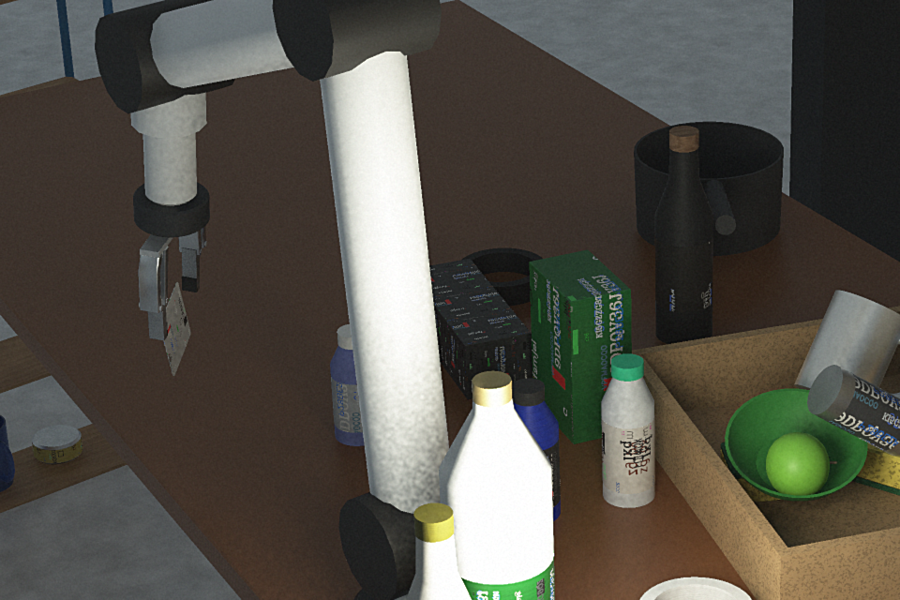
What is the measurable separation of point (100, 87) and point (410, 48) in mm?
1493

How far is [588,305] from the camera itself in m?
2.400

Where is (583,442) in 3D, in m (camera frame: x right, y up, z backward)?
(0.131, -0.140, -2.463)

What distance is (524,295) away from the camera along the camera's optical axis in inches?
107.88

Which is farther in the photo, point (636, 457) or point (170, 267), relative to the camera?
point (170, 267)

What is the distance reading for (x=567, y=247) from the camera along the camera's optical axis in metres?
2.867

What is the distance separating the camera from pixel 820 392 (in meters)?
2.271

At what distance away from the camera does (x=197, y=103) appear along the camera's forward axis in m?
2.278

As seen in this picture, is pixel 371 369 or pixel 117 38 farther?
pixel 117 38

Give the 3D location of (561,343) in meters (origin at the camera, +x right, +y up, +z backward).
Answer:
(0.108, -0.042, -2.436)

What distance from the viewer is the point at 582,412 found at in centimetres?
244.8

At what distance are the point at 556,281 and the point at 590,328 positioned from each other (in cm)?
5.8

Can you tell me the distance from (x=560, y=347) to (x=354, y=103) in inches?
21.91

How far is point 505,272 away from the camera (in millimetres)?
2817

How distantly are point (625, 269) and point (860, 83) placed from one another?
145.8 centimetres

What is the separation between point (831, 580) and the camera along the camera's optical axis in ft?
7.046

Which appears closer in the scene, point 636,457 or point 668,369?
point 636,457

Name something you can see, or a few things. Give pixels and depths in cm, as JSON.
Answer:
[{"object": "card", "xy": [176, 329], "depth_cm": 243.4}, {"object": "box", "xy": [476, 326], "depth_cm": 255.9}]
